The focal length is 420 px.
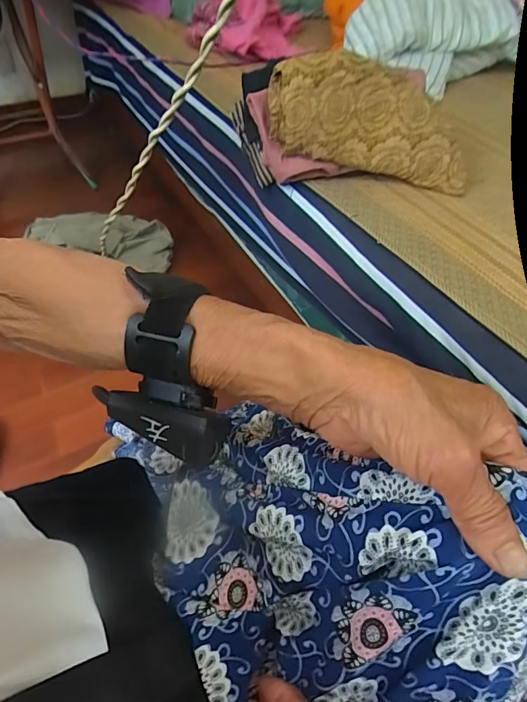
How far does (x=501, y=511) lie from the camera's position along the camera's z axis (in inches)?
6.88

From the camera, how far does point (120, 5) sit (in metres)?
0.806

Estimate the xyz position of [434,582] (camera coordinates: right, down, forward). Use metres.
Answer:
(0.076, 0.103, 0.187)

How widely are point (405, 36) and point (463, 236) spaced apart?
47.0 centimetres

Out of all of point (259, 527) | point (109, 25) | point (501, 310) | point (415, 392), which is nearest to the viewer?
point (415, 392)

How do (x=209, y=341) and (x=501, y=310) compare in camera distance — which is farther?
(x=501, y=310)

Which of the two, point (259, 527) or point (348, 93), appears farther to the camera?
point (348, 93)

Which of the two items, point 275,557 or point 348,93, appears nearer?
point 275,557

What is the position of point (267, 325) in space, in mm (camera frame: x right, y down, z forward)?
(2, -13, 206)

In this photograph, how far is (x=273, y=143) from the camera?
51.4cm

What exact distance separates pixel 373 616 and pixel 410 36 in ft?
2.917

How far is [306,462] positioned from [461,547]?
0.087 m

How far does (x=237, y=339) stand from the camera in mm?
209

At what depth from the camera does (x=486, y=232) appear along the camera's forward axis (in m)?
0.527

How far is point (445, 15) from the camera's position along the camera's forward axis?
76.1 cm

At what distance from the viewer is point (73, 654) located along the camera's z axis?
0.616 feet

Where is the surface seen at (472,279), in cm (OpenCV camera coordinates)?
(23.0, -7.9, 46.5)

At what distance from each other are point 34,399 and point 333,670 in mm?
747

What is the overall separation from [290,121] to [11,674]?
52.3cm

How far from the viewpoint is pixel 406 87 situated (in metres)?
0.535

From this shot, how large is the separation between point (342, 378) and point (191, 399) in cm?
9.0

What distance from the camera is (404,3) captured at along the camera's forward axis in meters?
0.737

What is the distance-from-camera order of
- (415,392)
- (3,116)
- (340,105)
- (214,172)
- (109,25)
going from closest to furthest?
(415,392)
(340,105)
(214,172)
(109,25)
(3,116)
